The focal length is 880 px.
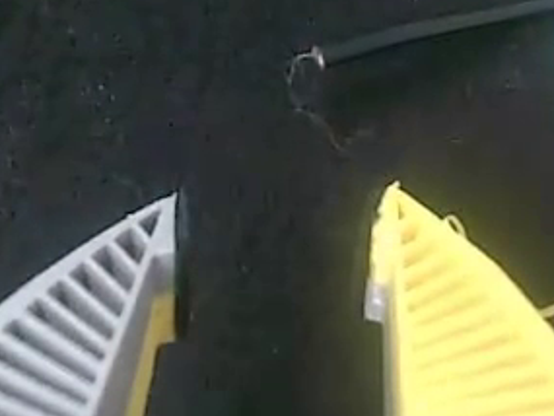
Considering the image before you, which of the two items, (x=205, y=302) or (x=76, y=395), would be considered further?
(x=205, y=302)

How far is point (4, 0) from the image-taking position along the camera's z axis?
0.542ft

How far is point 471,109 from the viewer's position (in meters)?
0.17

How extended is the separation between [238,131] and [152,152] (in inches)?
0.64

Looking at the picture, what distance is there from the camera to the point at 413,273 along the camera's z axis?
11.1 cm

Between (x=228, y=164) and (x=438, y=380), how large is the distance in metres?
0.08

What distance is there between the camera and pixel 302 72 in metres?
0.17

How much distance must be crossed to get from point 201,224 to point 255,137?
0.02m

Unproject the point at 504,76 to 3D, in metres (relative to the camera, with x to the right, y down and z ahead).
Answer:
(0.045, -0.026, 0.172)

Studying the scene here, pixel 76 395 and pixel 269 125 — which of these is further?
pixel 269 125

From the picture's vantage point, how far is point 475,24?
173 millimetres

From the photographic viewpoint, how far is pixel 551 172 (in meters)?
0.17

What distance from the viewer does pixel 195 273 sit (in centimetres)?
15.7

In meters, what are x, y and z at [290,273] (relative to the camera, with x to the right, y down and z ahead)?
(0.002, 0.011, 0.159)

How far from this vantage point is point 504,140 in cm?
16.9

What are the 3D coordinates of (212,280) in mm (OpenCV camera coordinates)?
(-11, 13, 157)

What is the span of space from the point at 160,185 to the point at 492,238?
61 millimetres

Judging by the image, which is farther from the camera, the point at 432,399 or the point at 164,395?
the point at 164,395

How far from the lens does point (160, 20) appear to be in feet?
0.55

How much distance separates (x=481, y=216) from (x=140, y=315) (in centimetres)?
8.0

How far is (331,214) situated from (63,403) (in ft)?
0.26
